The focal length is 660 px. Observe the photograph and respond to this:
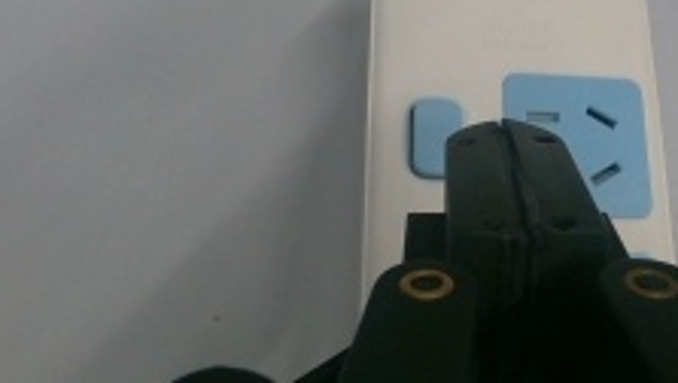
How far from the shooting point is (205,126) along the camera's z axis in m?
0.18

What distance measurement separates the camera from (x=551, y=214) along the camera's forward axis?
7.6cm

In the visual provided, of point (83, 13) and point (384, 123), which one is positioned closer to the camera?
point (384, 123)

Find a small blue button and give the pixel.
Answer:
(433, 135)

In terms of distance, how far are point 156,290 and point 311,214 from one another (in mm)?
41

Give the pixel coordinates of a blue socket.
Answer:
[585,141]

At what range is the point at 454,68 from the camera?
15.3 centimetres

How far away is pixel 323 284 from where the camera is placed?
170 mm

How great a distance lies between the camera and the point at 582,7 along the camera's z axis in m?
0.16

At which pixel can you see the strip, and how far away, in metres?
(509, 19), 0.156 metres

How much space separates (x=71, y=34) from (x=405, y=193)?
10.3cm

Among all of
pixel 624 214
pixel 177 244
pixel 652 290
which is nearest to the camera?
pixel 652 290

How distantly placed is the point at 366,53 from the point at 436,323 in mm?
130

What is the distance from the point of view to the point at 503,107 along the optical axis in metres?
0.15

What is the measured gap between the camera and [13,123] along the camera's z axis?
0.18 meters

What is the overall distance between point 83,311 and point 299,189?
0.06 metres

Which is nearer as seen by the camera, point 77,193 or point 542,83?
point 542,83

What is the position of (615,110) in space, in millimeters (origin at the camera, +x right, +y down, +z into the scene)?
(66, -19, 150)

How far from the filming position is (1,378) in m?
0.17

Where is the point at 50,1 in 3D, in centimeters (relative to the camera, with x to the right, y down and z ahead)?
(-7.7, -5.2, 18.7)
